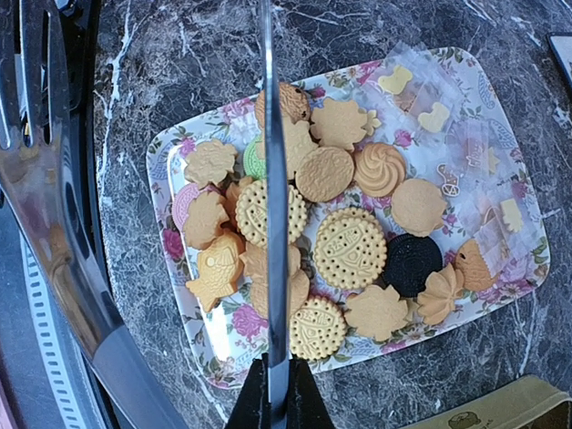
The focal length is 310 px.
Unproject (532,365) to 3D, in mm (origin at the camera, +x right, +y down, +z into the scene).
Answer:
(221, 134, 196)

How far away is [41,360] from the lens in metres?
0.24

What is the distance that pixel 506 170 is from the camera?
21.0 cm

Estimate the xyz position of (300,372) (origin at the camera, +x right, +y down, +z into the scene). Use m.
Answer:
(0.004, 0.044, 0.081)

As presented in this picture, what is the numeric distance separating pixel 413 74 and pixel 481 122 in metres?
0.07

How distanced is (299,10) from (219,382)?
0.33 metres

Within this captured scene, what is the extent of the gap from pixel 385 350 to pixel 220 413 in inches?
5.77

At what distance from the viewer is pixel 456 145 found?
0.717 feet

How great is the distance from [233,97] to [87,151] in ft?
0.52

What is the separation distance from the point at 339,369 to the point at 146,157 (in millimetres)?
239

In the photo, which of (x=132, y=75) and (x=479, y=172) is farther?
(x=132, y=75)

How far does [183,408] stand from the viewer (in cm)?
22.7

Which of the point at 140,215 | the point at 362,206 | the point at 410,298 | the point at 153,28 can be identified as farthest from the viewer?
the point at 153,28

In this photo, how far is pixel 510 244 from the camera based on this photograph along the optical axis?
7.76 inches

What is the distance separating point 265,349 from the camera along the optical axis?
0.731 ft

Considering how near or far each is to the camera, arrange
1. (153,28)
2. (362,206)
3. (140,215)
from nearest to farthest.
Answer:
(362,206) → (140,215) → (153,28)

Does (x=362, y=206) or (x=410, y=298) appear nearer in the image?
(x=410, y=298)

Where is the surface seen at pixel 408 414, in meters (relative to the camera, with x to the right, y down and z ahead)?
(0.101, 0.164, 0.206)

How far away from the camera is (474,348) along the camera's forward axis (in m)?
0.21

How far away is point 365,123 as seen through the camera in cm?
22.7

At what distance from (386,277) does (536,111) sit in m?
0.22

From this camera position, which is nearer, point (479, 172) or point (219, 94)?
point (479, 172)

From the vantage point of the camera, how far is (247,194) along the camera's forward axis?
0.20m
